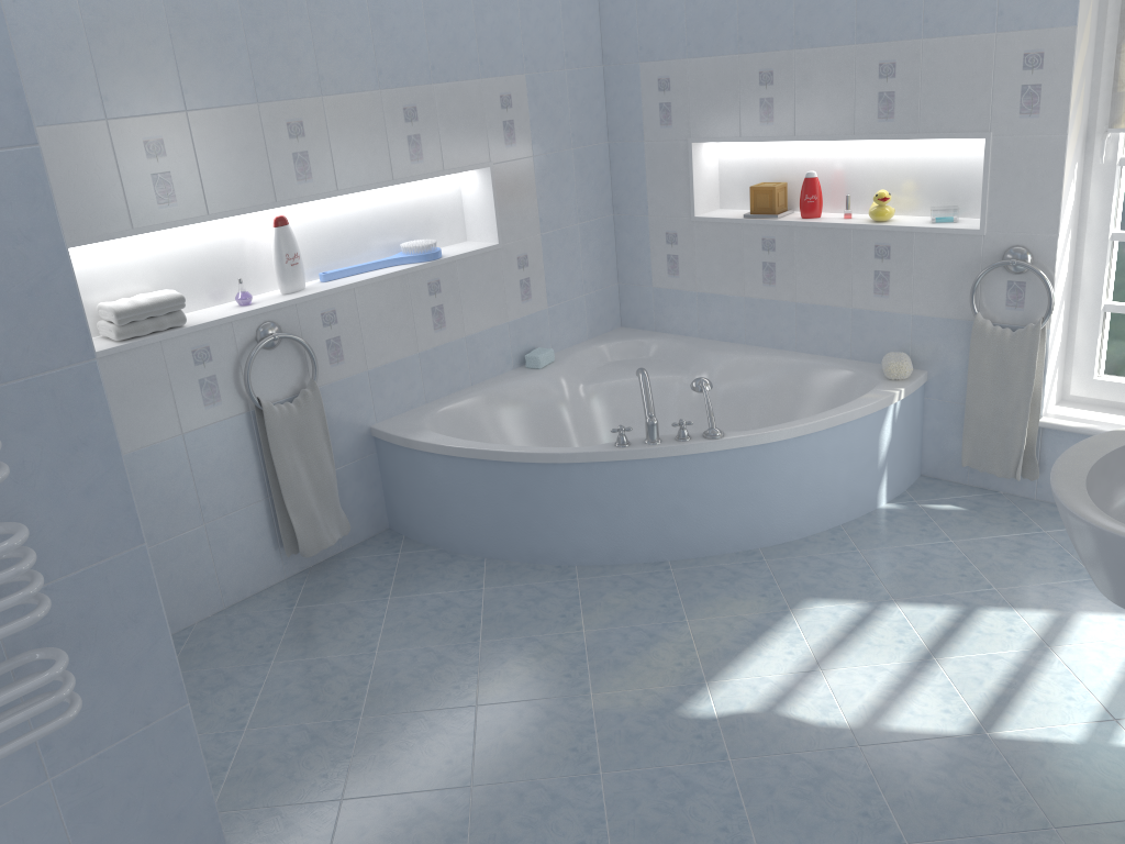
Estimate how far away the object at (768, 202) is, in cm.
415.3
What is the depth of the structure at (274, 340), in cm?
341.7
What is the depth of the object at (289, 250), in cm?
351.0
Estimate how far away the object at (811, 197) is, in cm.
399.3
